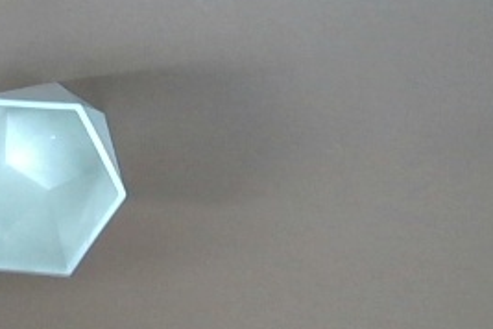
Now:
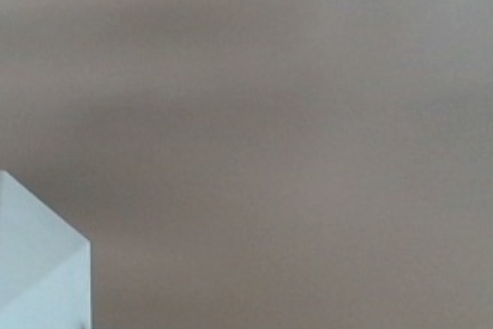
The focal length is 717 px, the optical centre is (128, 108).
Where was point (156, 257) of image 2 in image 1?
out of view
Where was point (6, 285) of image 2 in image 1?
moved
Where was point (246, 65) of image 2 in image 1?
out of view
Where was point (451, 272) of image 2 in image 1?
out of view
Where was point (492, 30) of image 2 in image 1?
out of view
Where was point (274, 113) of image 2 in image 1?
out of view
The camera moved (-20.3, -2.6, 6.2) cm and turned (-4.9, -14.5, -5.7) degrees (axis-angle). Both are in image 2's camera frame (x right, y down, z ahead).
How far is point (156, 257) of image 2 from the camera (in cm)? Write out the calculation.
Match in image 1: out of view, so can't triangulate
Estimated depth ≈ 44.2 cm
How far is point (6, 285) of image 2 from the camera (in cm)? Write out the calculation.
Match in image 1: it moved, so can't triangulate
Estimated depth ≈ 12.9 cm
